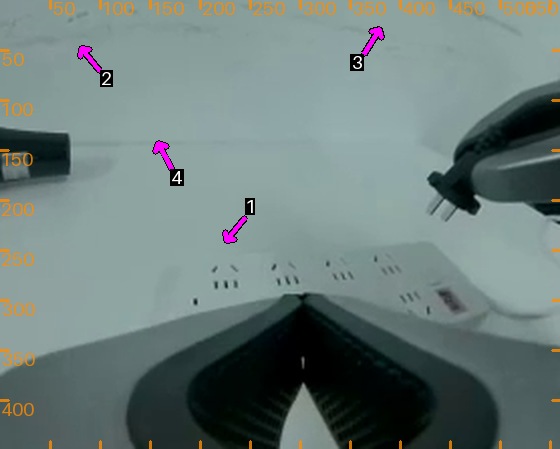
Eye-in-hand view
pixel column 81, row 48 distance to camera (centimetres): 31.3
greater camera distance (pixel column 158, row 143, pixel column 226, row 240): pixel column 158, row 143
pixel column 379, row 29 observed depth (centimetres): 42.5
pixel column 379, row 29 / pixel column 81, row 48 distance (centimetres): 46.0
